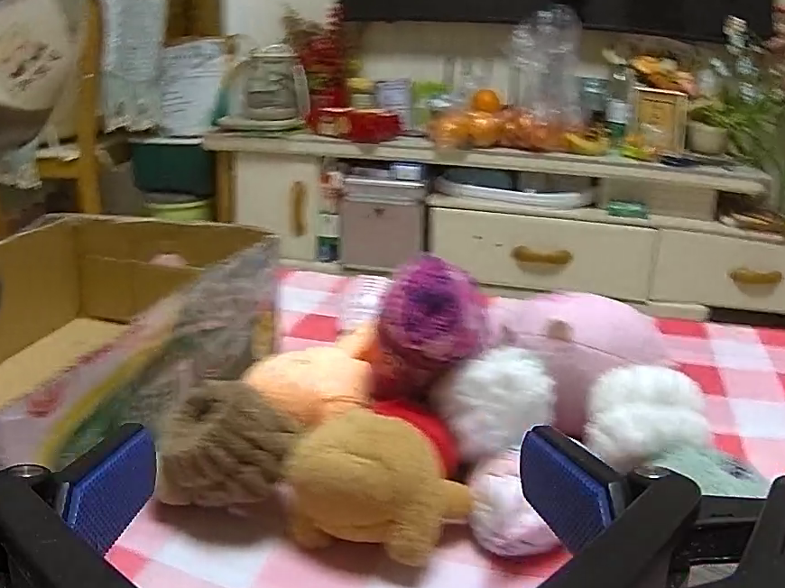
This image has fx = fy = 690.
If you widened the canvas to add room next to the tan plush bear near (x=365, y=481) on the side away from the pink plush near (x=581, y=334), which edge would you extend, left or right?
A) left
B) right

A)

Suppose a robot must pull the pink plush, not push it, so it ends up further off-centre in the image. Which side of the pink plush should the gripper hold, right or left?
A) left
B) right

B)

